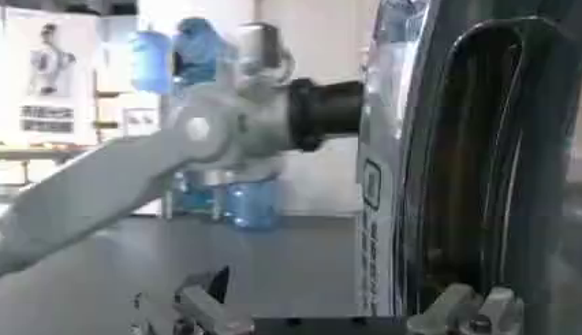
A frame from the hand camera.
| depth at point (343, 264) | 2.0 meters. |
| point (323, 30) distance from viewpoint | 3.2 meters. |
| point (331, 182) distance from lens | 3.1 meters. |
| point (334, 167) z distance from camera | 3.1 meters. |
